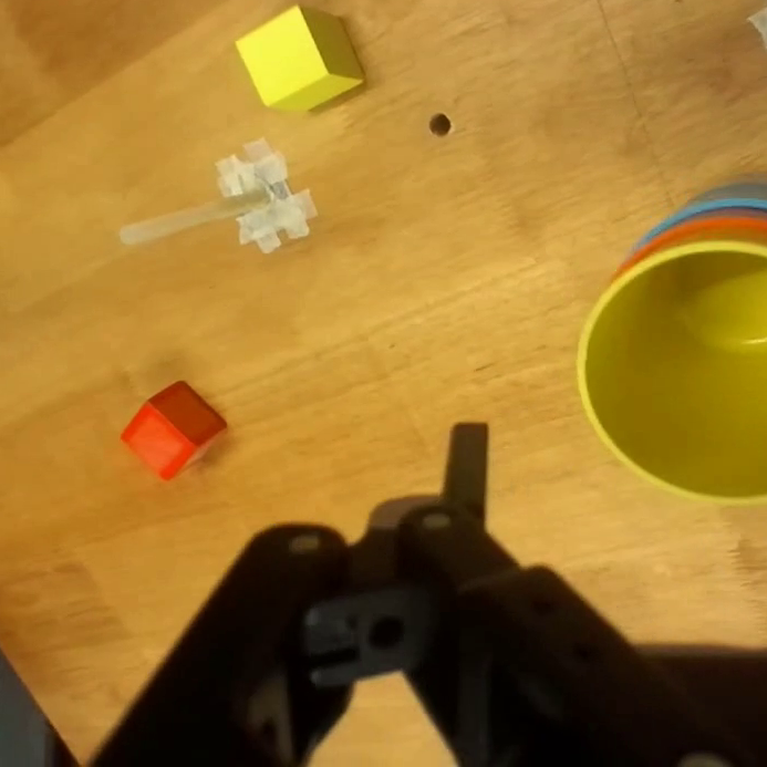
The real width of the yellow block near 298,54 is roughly 4.3 cm.
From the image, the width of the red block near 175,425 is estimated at 4.5 cm.
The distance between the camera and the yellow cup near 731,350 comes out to 30.4 cm.
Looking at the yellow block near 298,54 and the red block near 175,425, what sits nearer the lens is the yellow block.
